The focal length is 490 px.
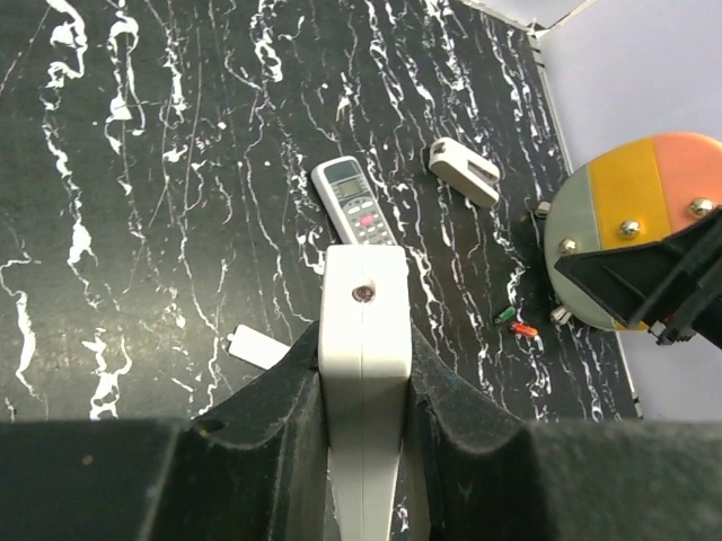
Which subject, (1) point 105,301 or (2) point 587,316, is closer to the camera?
(1) point 105,301

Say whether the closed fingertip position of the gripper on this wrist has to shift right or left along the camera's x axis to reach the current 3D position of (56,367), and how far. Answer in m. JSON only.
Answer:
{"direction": "left", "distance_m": 0.189}

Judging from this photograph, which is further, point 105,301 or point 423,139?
point 423,139

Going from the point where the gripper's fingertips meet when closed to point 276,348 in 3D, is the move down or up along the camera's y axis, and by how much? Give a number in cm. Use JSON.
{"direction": "down", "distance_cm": 4.4}

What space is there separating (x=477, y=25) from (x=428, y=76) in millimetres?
190

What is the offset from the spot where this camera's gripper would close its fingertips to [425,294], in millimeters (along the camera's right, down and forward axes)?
(68, 7, 368)

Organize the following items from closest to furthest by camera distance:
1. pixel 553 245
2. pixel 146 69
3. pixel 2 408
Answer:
pixel 2 408 → pixel 146 69 → pixel 553 245

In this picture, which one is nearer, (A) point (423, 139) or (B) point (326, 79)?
(B) point (326, 79)

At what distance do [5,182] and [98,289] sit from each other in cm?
8.6

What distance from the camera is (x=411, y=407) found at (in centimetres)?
10.5

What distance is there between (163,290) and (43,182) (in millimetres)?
103

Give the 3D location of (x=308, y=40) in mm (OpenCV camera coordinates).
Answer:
(-54, -239, 508)

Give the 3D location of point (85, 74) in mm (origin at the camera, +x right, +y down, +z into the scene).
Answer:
(-201, -143, 359)

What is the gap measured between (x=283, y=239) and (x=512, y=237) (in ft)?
1.139

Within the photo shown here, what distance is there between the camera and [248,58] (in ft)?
1.491

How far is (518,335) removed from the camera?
60.0 centimetres

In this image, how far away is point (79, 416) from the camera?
0.993ft

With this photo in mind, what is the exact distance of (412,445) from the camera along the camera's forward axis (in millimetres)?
109

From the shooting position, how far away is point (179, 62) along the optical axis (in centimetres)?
40.9

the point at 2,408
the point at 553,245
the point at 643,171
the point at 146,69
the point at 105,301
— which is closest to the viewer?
the point at 2,408

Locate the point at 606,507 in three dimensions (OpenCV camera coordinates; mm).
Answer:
(16, 16, 31)

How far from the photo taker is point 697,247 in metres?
0.312

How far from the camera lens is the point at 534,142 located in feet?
2.465

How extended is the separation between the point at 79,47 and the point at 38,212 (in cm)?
13.3

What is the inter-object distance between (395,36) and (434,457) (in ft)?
2.018

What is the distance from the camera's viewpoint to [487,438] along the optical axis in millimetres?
69

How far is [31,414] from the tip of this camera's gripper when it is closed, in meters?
0.249
